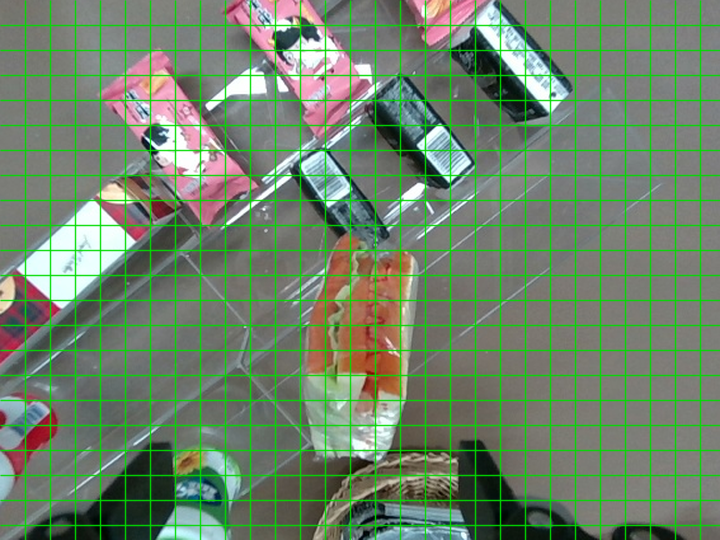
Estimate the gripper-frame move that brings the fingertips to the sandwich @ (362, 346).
right 1.5 centimeters; up 1.3 centimeters; forward 7.3 centimeters
